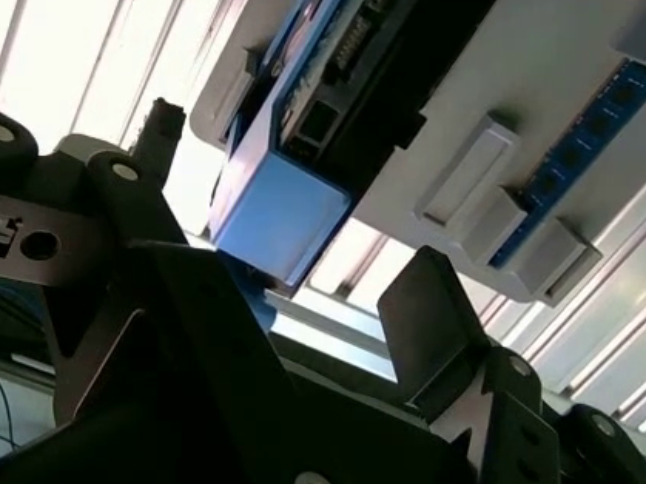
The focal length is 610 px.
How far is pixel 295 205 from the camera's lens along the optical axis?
13.5 cm

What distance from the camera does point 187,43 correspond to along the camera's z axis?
0.872 ft

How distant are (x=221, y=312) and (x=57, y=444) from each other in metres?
0.028

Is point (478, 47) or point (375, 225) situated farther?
point (375, 225)

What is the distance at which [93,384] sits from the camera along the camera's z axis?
9.2 cm

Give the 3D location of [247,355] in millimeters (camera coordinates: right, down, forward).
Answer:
(-10, 15, 78)

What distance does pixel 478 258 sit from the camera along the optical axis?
30.0 cm

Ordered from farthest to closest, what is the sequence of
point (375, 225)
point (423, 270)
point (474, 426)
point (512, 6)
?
point (375, 225), point (512, 6), point (423, 270), point (474, 426)

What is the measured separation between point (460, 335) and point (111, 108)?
0.690 ft

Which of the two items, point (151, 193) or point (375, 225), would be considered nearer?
point (151, 193)

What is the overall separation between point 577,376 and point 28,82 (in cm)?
34.3

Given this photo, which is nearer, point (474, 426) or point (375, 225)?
point (474, 426)

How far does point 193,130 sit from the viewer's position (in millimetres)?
279

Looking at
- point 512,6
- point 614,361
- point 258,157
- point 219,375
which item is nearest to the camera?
point 219,375

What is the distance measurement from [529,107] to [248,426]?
25.3cm

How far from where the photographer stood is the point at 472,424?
0.339 feet

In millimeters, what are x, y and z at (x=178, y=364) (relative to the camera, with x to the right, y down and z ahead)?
(-18, 16, 76)

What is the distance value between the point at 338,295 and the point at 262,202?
8.28 inches

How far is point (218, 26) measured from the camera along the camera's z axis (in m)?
0.264

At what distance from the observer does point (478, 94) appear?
0.280 meters

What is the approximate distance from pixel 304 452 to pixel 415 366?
74 mm

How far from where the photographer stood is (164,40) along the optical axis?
264mm

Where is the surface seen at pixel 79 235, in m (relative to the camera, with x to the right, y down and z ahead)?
(-0.041, -0.001, 0.100)
